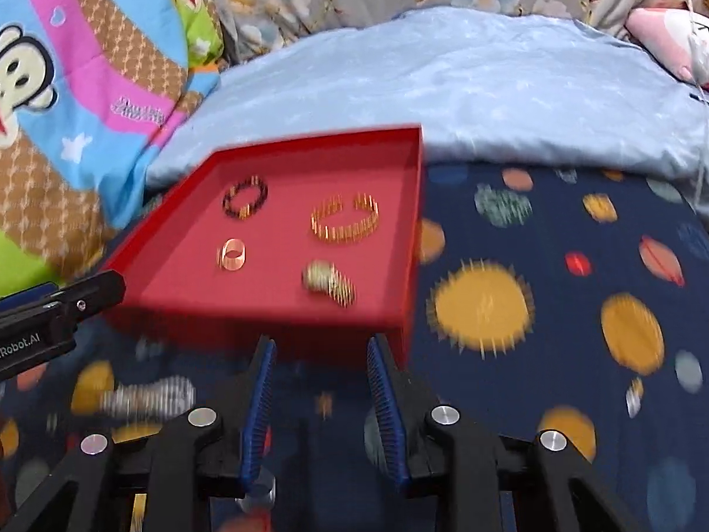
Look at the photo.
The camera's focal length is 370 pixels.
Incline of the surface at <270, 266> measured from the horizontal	1 degree
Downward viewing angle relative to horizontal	42 degrees
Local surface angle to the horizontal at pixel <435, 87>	2 degrees
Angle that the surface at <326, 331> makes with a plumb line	1 degree
